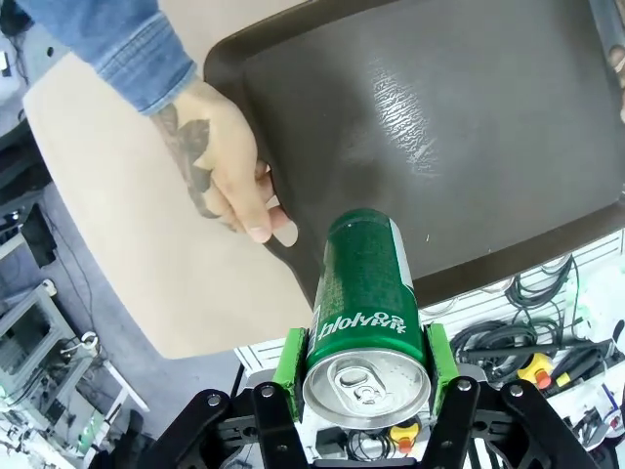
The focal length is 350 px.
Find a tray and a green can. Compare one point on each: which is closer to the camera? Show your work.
Tray: at (440, 126), depth ≈ 27.1 cm
Green can: at (370, 303), depth ≈ 13.1 cm
Comparison: 13.1 < 27.1
Closer to the camera: green can
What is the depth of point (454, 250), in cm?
32.2
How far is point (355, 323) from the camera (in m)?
0.122
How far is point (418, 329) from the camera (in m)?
0.126
